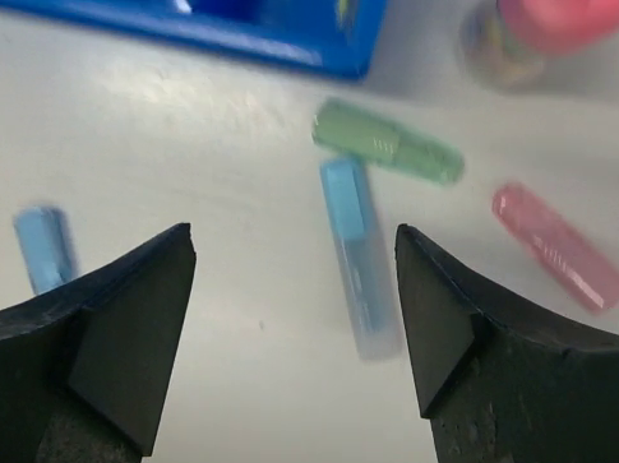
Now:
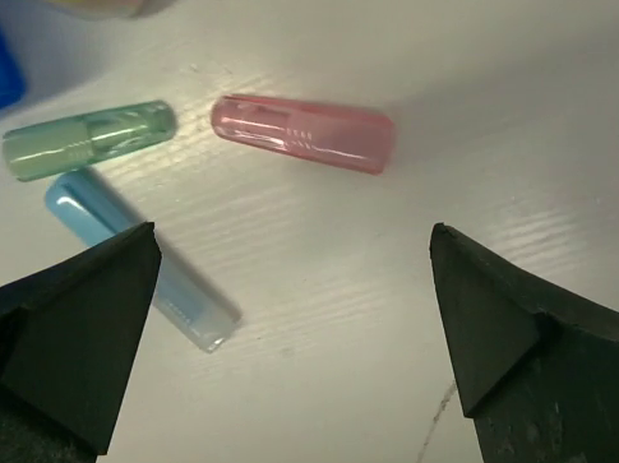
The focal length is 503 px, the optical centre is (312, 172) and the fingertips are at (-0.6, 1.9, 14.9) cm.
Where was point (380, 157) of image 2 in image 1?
[607, 302]
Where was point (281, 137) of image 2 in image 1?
[542, 241]
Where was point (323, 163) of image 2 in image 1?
[556, 280]
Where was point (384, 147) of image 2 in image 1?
[615, 298]
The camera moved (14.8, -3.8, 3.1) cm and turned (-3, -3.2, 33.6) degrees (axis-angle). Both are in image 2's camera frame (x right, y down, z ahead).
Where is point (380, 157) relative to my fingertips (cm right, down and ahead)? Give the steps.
Same point in image 1: (607, 302)
Lens distortion: small
With the camera's turn undone = (607, 302) rotated by (3, 3.2, -33.6) degrees = (660, 82)
Disparity in x = 660 - 380 = 280 px
Pixels from centre = 660 - 312 = 348 px
Depth = (focal length * move right - pixels from centre * move ahead) / disparity = (503 * 14.8 - 348 * 3.1) / 280 = (7444.4 - 1078.8) / 280 = 6365.6 / 280 = 22.7 cm
Right of the camera = (x - centre x) * depth / focal length = (380 - 312) * 22.7 / 503 = 3.1 cm
Down from the camera = (y - centre y) * depth / focal length = (157 - 172) * 22.7 / 503 = -0.7 cm
From the fingertips = (right, down, depth) - fingertips = (3.1, -0.7, 22.7) - (-0.6, 1.9, 14.9) = (3.7, -2.6, 7.8) cm
Between the fingers? no
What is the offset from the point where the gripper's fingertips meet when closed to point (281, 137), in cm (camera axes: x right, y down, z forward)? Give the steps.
Same point in image 1: (542, 241)
Lens distortion: small
With the camera's turn undone = (542, 241) rotated by (3, 3.2, -33.6) degrees = (568, 67)
Disparity in x = 568 - 281 = 287 px
Pixels from centre = 568 - 312 = 256 px
Depth = (focal length * move right - pixels from centre * move ahead) / disparity = (503 * 14.8 - 256 * 3.1) / 287 = (7444.4 - 793.6) / 287 = 6650.8 / 287 = 23.2 cm
Right of the camera = (x - centre x) * depth / focal length = (281 - 312) * 23.2 / 503 = -1.4 cm
Down from the camera = (y - centre y) * depth / focal length = (137 - 172) * 23.2 / 503 = -1.6 cm
From the fingertips = (right, down, depth) - fingertips = (-1.4, -1.6, 23.2) - (-0.6, 1.9, 14.9) = (-0.8, -3.5, 8.3) cm
Between the fingers? no
